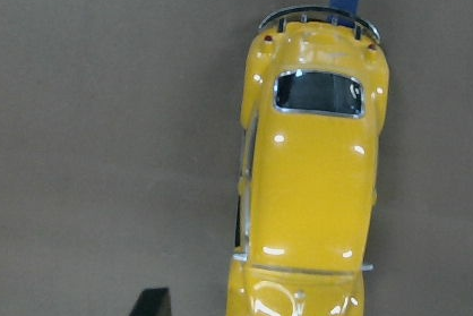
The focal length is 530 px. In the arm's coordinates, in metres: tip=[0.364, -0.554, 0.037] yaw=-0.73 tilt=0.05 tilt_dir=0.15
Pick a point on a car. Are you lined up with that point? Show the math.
Car: pixel (316, 75)
Spot straight below the gripper: (319, 293)
Offset right in the image: about 0.001 m
Offset up in the image: about 0.068 m
Image right, in the arm's axes = (cos(yaw), sin(yaw)) = (cos(-0.73), sin(-0.73)) = (0.745, -0.667)
Image up, in the arm's axes = (-sin(yaw), cos(yaw)) = (0.667, 0.745)
Move = offset right * image right + offset up * image up = 0.001 * (0.745, -0.667) + 0.068 * (0.667, 0.745) = (0.046, 0.050) m
New position = tip + move = (0.364, -0.554) + (0.046, 0.050) = (0.410, -0.504) m
Distance to move = sqrt(0.046^2 + 0.050^2) = 0.068 m
Lined up (within 0.02 m)? 0.068 >= 0.02, so no
